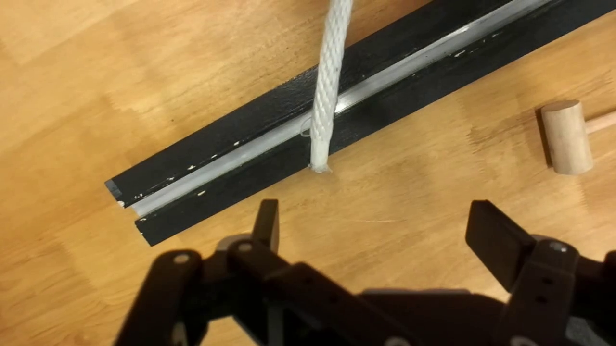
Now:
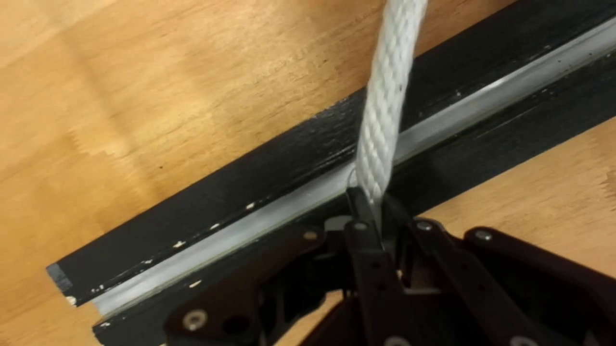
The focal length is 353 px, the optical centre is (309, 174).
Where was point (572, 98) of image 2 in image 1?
[429, 80]
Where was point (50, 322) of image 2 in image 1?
[93, 230]
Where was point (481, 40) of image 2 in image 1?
[376, 43]
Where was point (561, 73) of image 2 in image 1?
[423, 65]
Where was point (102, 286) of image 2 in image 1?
[141, 194]
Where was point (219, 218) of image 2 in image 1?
[217, 151]
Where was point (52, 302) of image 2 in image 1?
[94, 216]
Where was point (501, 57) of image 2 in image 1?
[388, 54]
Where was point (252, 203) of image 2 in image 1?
[237, 142]
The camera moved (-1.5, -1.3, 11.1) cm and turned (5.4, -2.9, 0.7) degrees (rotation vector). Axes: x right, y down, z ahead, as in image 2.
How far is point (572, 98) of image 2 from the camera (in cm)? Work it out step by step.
Match in image 1: (429, 80)
Lens distortion: small
Corrected for the turn = (429, 80) rotated by (-5.4, 2.9, -0.7) degrees = (446, 112)
Disparity in x = 446 - 572 = -126 px
Pixels from centre = 446 - 309 = 137 px
Depth = (focal length · move right - pixels from centre · move ahead) / disparity = (353 · (-1.5) - 137 · 11.1) / (-126) = (-529.5 - 1520.7) / (-126) = -2050.2 / (-126) = 16.3 cm
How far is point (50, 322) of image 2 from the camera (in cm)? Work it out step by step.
Match in image 1: (93, 230)
Lens distortion: small
Corrected for the turn = (93, 230) rotated by (-5.4, 2.9, -0.7) degrees = (114, 265)
Disparity in x = 114 - 50 = 64 px
Pixels from centre = 114 - 309 = -195 px
Depth = (focal length · move right - pixels from centre · move ahead) / disparity = (353 · (-1.5) - (-195) · 11.1) / 64 = (-529.5 - (-2164.5)) / 64 = 1635 / 64 = 25.5 cm
